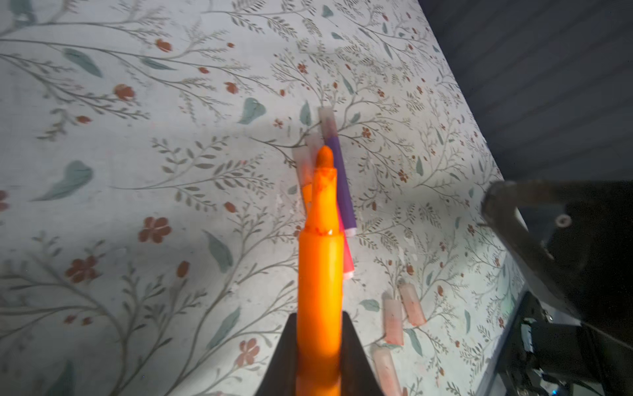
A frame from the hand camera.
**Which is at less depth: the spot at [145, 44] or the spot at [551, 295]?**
The spot at [551, 295].

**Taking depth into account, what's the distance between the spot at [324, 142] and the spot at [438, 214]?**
20.3 centimetres.

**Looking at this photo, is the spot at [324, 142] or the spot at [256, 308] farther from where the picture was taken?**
The spot at [324, 142].

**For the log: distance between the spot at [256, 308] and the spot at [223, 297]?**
2.4 centimetres.

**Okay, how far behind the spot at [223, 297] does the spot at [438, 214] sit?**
17.3 centimetres.

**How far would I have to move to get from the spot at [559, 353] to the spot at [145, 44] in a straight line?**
55.7 centimetres.

